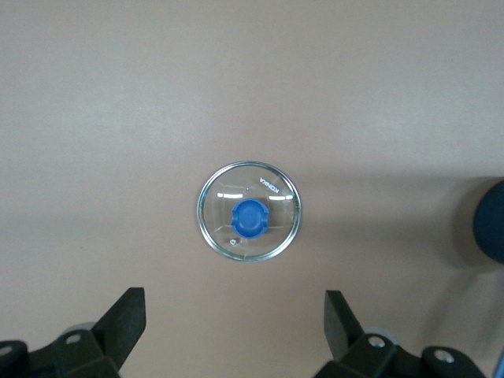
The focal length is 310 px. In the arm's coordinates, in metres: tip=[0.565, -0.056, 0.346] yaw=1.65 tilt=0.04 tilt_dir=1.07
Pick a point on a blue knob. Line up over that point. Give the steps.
Blue knob: pixel (249, 222)
Where the gripper would land: (241, 212)
Offset right in the picture ≈ 0.011 m
Offset up in the picture ≈ -0.015 m
Picture right, in the arm's axes = (cos(yaw), sin(yaw)) = (cos(1.65), sin(1.65)) = (-0.079, 0.997)
Picture up, in the arm's axes = (-sin(yaw), cos(yaw)) = (-0.997, -0.079)
Move = offset right * picture right + offset up * picture up = 0.011 * (-0.079, 0.997) + (-0.015) * (-0.997, -0.079) = (0.014, 0.012) m
New position = tip + move = (0.565, -0.056) + (0.014, 0.012) = (0.579, -0.044) m
Length of the move = sqrt(0.014^2 + 0.012^2) = 0.018 m
Lined up before moving (within 0.02 m)? 0.018 < 0.02, so yes
